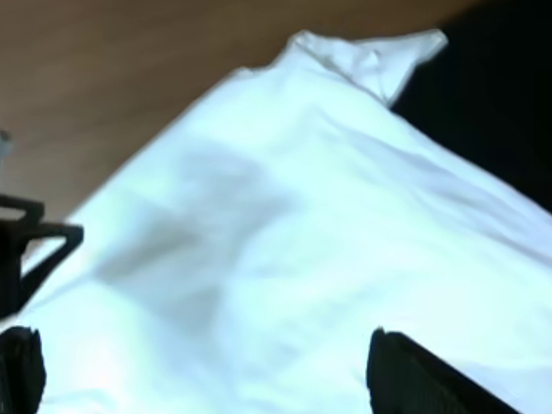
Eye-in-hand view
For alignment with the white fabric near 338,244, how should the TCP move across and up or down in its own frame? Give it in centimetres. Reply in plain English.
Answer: In the gripper frame, pointing the fingers straight at the white fabric near 338,244 calls for a shift of 11.0 cm right and 17.4 cm down.
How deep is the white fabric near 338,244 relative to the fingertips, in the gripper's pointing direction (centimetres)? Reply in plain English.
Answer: Moving straight along its axis, the tool tip reaches the level of the white fabric near 338,244 after 29.8 cm.
